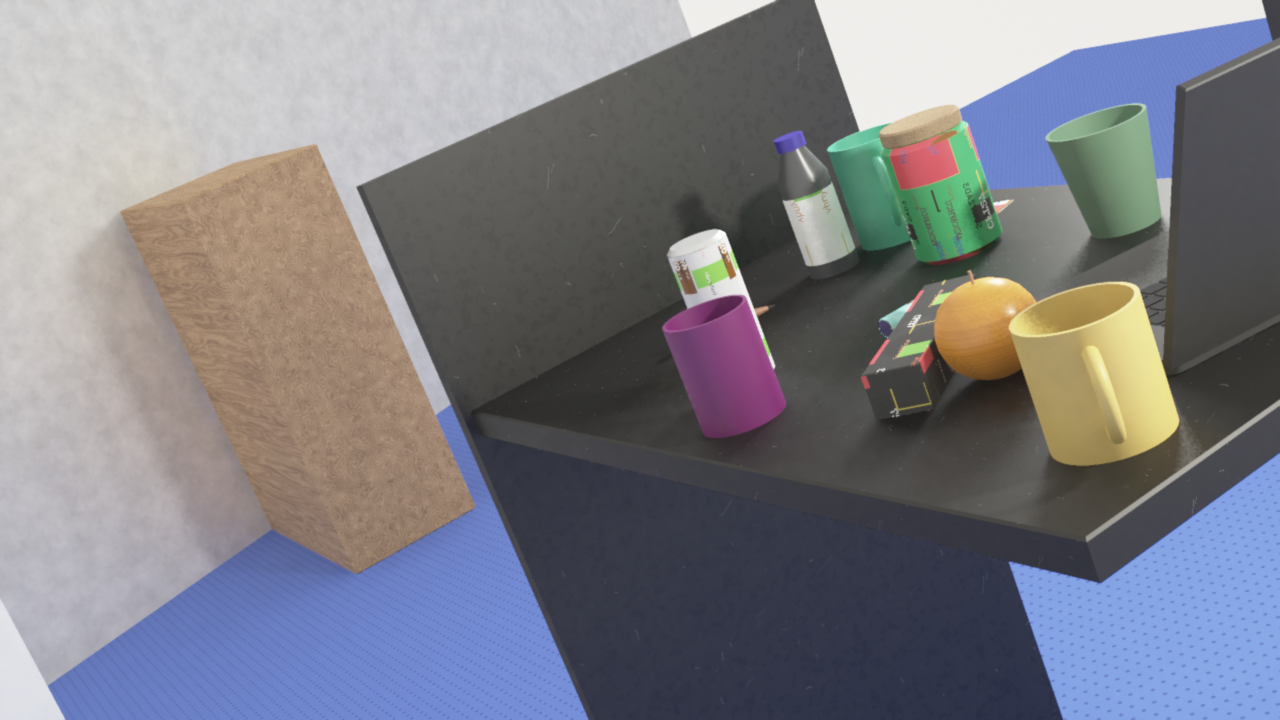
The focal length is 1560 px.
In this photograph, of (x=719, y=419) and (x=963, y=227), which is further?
(x=963, y=227)

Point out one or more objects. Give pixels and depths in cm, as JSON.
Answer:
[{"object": "box", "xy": [911, 359], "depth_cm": 113.9}, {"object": "jar", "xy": [940, 185], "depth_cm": 145.0}]

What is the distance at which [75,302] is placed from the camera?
4.366 metres

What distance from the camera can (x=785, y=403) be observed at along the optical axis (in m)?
1.269

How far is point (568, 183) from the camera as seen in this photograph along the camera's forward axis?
65.82 inches

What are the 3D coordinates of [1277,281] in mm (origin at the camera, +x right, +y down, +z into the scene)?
(416, -51, 1021)

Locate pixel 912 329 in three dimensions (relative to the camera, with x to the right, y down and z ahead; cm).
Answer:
(21.0, -2.3, 120.4)

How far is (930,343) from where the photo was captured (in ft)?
3.799

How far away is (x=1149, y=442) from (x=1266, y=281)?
0.532 feet

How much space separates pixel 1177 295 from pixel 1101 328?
94 mm

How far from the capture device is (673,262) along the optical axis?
1.328 meters

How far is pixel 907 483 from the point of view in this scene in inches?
40.43

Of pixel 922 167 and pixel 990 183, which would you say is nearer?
pixel 922 167

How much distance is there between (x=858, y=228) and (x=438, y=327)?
0.450 m

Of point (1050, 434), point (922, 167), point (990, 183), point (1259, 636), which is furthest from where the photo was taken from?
point (990, 183)

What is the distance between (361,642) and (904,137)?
2480 mm

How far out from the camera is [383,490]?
4084mm

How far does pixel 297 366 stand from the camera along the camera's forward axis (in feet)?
12.980
